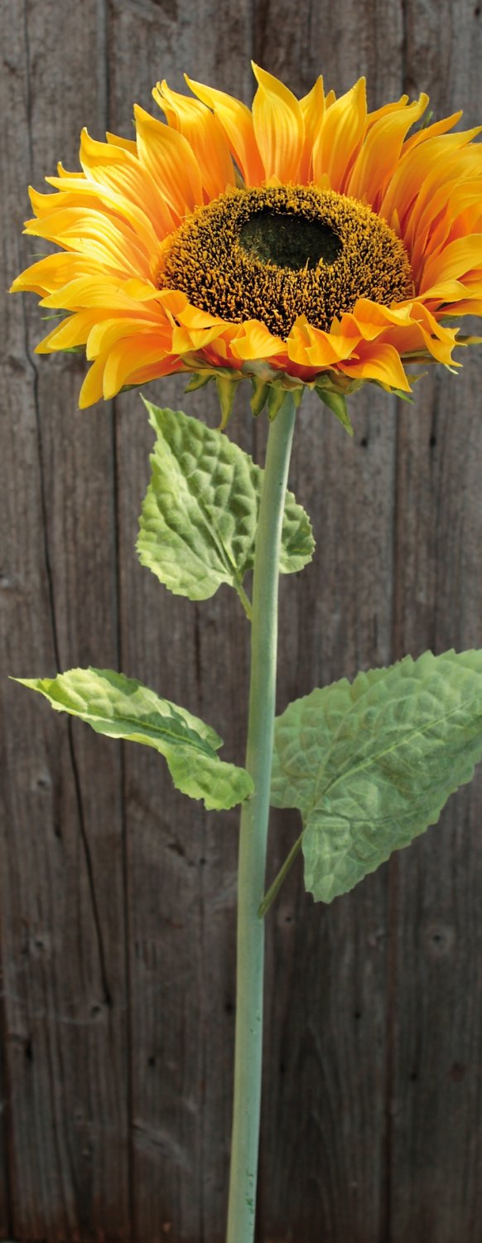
[request] Planning a pinch grasp on the yellow petal @ [94, 239]: how wide is it?
[reply] 23 mm
[request] How much does the flower disc @ [286, 258] measure along its longest side?
[reply] 123 mm
[request] I need the actual distance from the yellow petal @ [94, 239] to the flower disc @ [286, 258], not the on-screen one.
[reply] 96 mm
